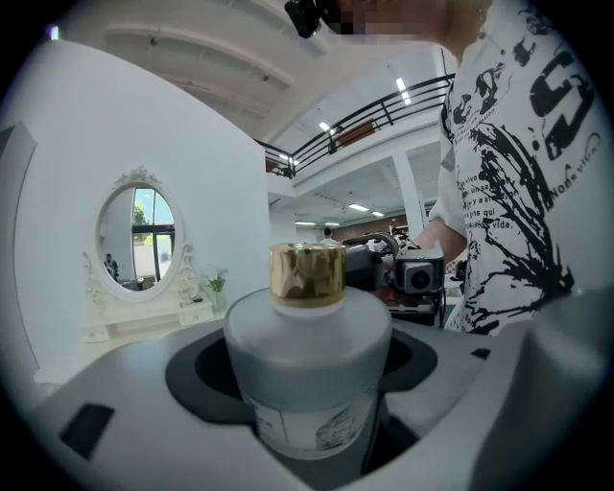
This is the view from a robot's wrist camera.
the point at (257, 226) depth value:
42.3 inches.
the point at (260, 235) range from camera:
42.8 inches.
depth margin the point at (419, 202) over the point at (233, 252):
35.0 inches.
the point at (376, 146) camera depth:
80.1 inches.
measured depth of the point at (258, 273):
40.5 inches.
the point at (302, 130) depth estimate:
117.9 inches.
